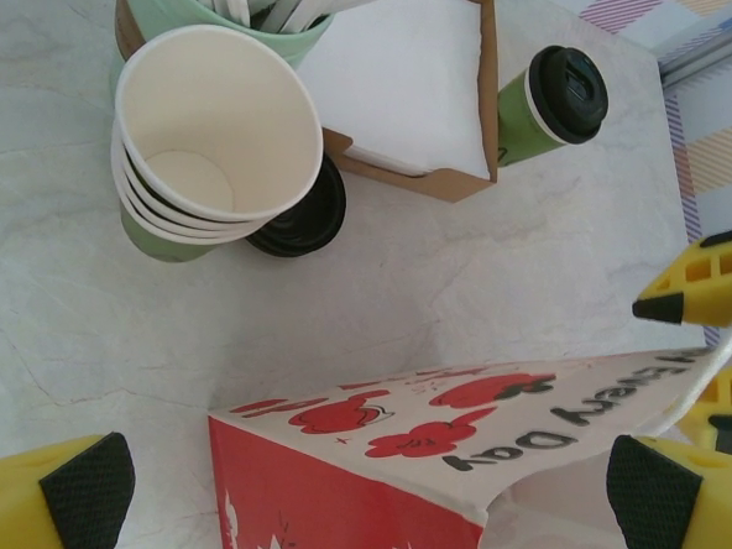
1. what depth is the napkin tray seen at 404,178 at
Approx. 43.1 centimeters
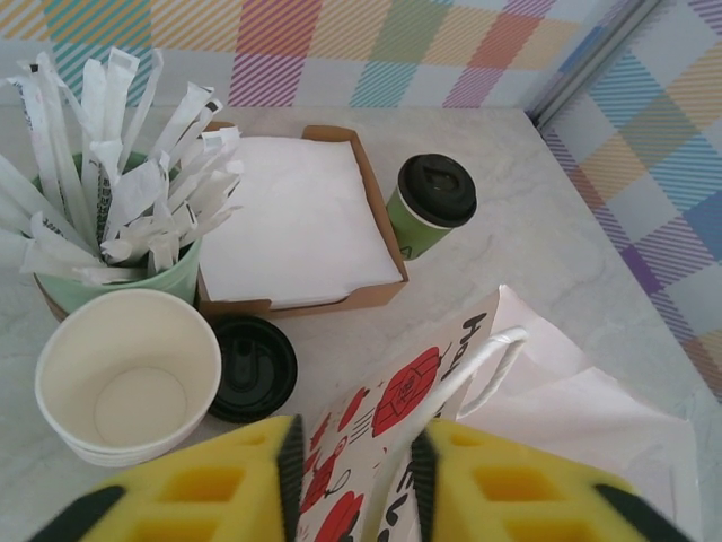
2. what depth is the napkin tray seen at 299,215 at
Approx. 46.6 centimeters
